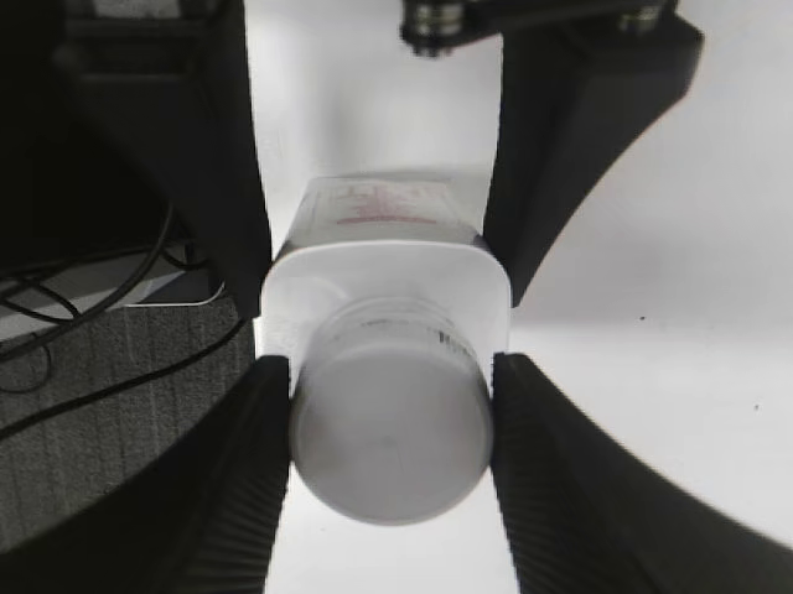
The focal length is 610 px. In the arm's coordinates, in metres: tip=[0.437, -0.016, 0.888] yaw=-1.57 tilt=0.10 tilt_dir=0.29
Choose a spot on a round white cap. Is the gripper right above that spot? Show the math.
Round white cap: pixel (390, 438)
Spot straight below the gripper: (393, 402)
Offset right in the image ≈ 0.000 m
Offset up in the image ≈ -0.003 m
Image right, in the arm's axes = (cos(yaw), sin(yaw)) = (cos(-1.57), sin(-1.57)) = (0.001, -1.000)
Image up, in the arm's axes = (-sin(yaw), cos(yaw)) = (1.000, 0.001)
Move = offset right × image right + offset up × image up = 0.000 × (0.001, -1.000) + (-0.003) × (1.000, 0.001) = (-0.003, 0.000) m
Target = tip + move = (0.437, -0.016) + (-0.003, 0.000) = (0.434, -0.016) m
Distance to move = √((-0.003)² + 0.000²) = 0.003 m
Lined up (within 0.02 m)? 0.003 < 0.02, so yes
